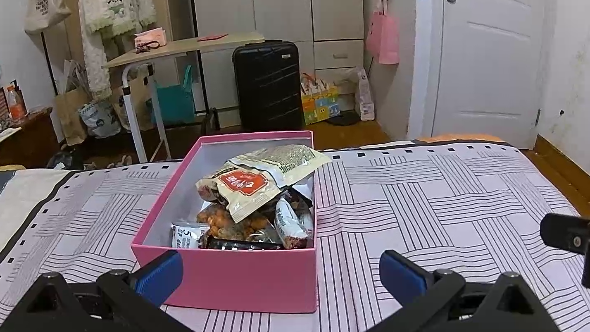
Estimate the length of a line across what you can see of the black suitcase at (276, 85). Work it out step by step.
Actual span ~ 35.6 cm
Opposite edges: (237, 89), (299, 83)
Apparent span = sqrt((299 - 237)**2 + (89 - 83)**2) = 62 px
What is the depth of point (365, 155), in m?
0.657
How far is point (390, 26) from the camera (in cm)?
137.1
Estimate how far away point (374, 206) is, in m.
0.499
